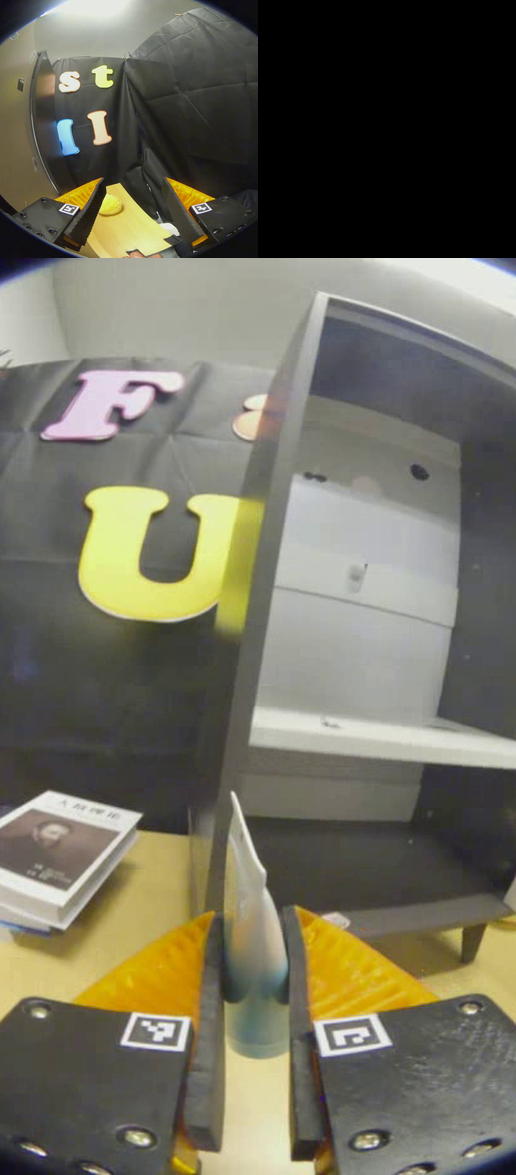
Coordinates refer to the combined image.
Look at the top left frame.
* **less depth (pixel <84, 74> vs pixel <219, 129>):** Pixel <219, 129>
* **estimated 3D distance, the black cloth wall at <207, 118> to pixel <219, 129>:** 4cm
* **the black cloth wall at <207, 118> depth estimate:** 23cm
